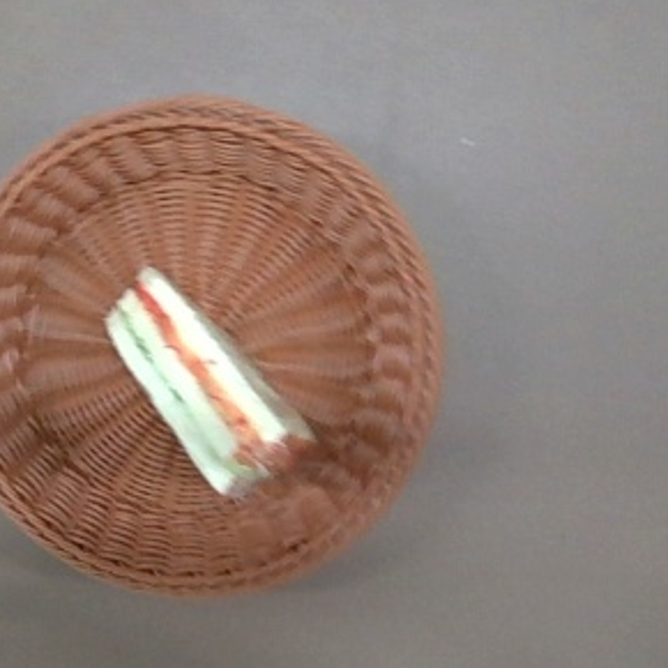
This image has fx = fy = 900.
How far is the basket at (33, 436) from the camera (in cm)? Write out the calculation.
Actual span ≈ 28.9 cm
Opposite edges: (31, 160), (353, 536)
Span in the image = √((353 − 31)² + (536 − 160)²) = 495 px
Depth = focal length × actual span / span in the image = 900 × 28.9 / 495 = 52.5 cm
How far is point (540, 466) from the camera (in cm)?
58.8
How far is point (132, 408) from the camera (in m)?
0.572
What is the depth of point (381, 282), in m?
0.534
